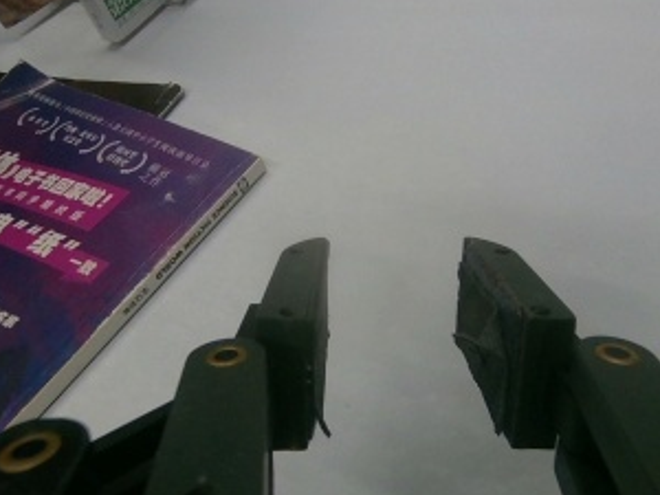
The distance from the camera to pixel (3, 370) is 15.7 cm.
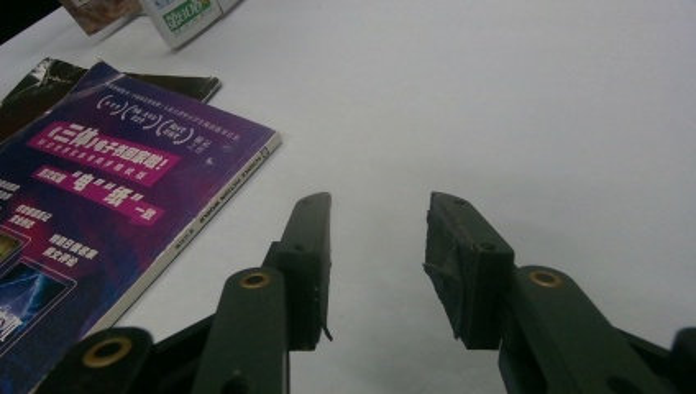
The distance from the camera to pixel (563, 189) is 15.0 cm.
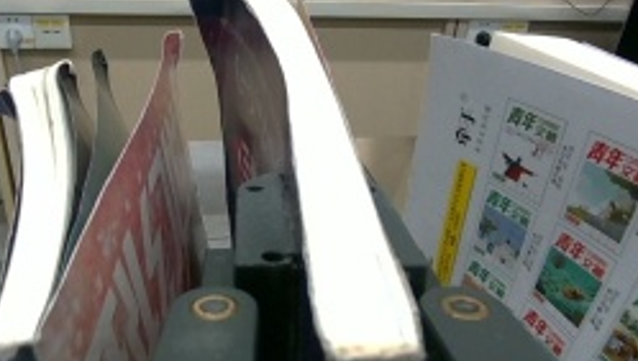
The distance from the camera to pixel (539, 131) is 20.9 cm.
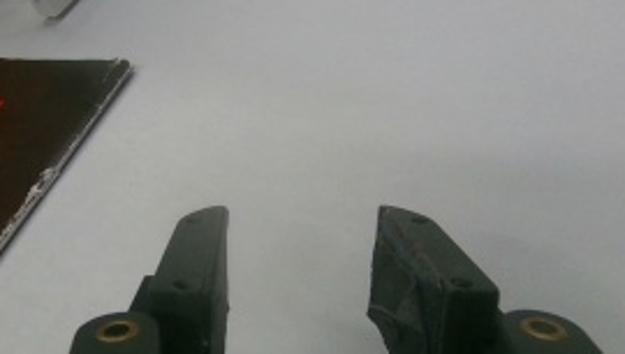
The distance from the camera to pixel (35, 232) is 18.3 cm.
